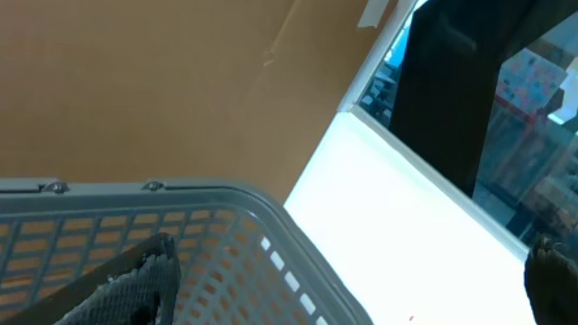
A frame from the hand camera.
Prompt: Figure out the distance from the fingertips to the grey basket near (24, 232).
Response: 17.4 inches

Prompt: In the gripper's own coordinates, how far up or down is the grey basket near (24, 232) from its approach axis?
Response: down: 8.2 inches

